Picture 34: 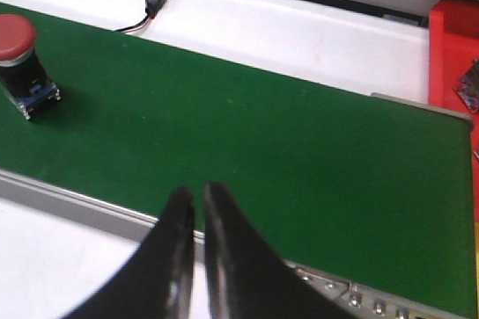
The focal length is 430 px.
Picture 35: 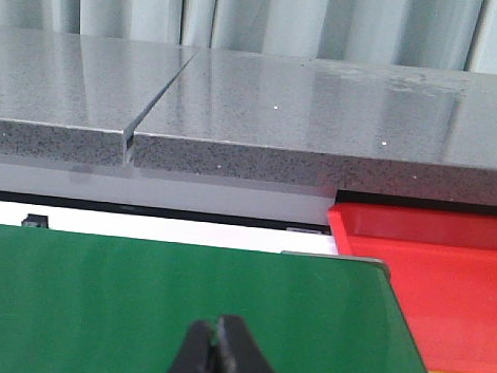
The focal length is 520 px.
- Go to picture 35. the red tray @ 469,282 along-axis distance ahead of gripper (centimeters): 32.8
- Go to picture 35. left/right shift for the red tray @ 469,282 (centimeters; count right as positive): 23.6
